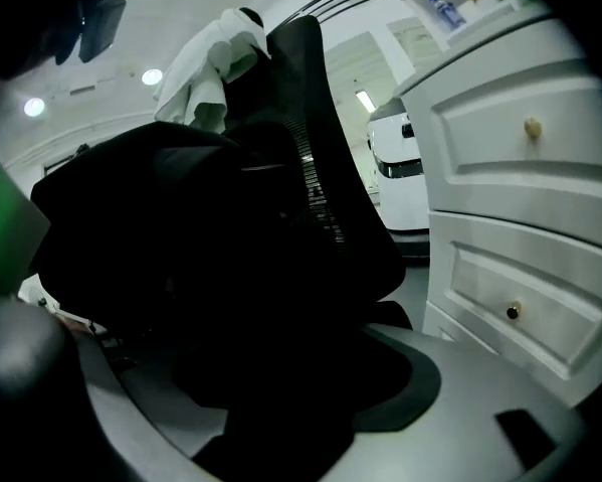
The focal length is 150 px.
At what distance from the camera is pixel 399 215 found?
0.886m

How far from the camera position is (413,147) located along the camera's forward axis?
69.2 centimetres

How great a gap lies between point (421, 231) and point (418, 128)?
0.877 meters

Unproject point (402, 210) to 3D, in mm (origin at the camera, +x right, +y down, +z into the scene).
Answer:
(650, -198, 862)

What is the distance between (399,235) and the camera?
3.027 ft

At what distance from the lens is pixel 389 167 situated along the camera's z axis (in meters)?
0.822

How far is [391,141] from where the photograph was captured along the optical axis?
75.4 centimetres

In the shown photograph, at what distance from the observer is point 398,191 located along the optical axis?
32.96 inches

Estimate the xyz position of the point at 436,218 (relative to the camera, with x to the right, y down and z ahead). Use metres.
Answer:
(0.242, -0.042, 0.218)

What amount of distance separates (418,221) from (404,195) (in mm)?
187

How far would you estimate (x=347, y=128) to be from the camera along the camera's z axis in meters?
3.812

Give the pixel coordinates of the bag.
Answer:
(185, 248)

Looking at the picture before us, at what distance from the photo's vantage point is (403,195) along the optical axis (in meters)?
0.826
